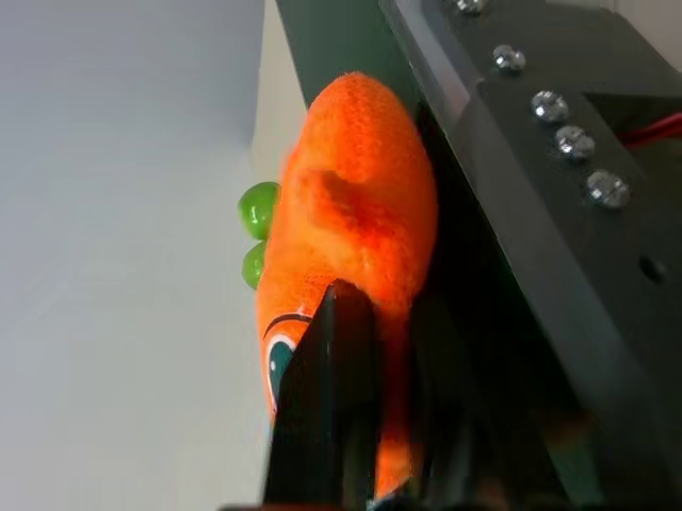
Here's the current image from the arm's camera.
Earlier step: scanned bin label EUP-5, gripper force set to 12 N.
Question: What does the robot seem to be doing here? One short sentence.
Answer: It seems to be gripping or picking up an orange soft toy.

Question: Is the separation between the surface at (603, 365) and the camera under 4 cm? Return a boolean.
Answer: False

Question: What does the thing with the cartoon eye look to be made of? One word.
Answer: Fabric

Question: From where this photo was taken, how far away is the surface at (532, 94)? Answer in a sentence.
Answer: From where the picture was taken, the surface at (532, 94) is about 10.1 cm away.

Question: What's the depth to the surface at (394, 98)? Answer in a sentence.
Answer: The camera sees the surface at (394, 98) at a depth of 10.6 cm.

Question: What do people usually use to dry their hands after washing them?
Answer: A towel

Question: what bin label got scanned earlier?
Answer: EUP-5

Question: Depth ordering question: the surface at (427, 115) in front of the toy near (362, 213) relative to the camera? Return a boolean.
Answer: False

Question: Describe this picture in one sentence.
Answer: A close-up of a fuzzy orange toy with a cartoon eye by dark gripper fingers, with two shiny green round things behind it, a pale surface on the left and a dark metal part with screws on the right.

